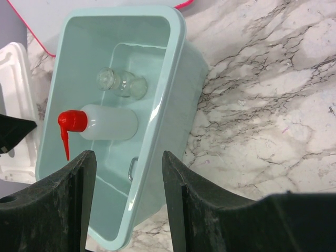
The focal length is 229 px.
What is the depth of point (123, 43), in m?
0.400
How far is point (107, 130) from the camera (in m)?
0.375
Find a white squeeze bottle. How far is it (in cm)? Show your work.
Location: (107, 122)
Edges: (90, 104), (102, 139)
Size in pixels = √((102 − 90)² + (139 − 104)²) = 37 px
Physical size ≈ 6.1 cm
Depth = focal length × physical size / size in pixels = 229 × 6.1 / 37 = 37.8 cm
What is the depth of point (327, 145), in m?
0.262
